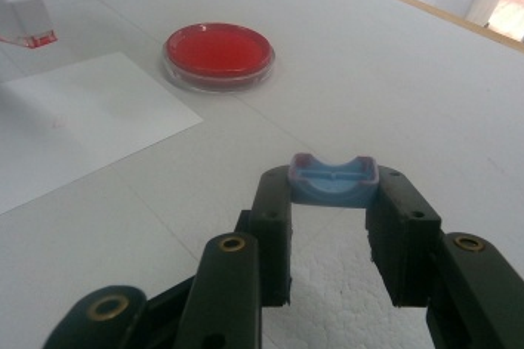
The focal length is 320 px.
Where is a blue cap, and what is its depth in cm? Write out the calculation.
Pixel: (332, 181)
Edge pixels: (287, 177), (378, 184)
Apparent size = sqrt((378 - 287)^2 + (184 - 177)^2) = 91 px
Real size: about 2.3 cm
Distance = focal length * real size / apparent size = 320 * 2.3 / 91 = 8.1 cm
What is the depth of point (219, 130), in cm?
19.6
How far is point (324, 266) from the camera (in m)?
0.14
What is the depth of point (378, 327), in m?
0.13
